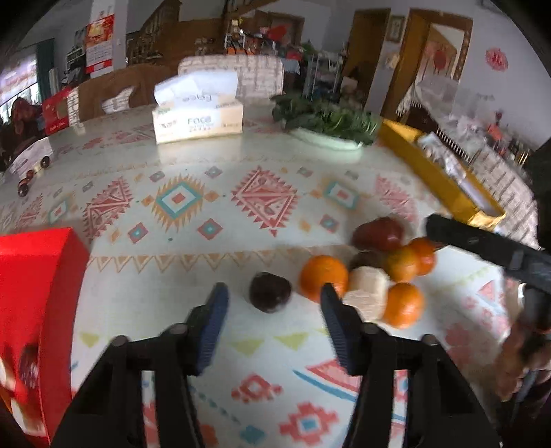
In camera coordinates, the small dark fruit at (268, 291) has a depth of 12.7cm.
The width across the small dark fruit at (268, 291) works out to 2.6cm.
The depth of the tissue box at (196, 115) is 25.8cm.
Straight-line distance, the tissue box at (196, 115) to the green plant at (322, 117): 20.3cm.
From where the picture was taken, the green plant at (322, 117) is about 31.2cm away.
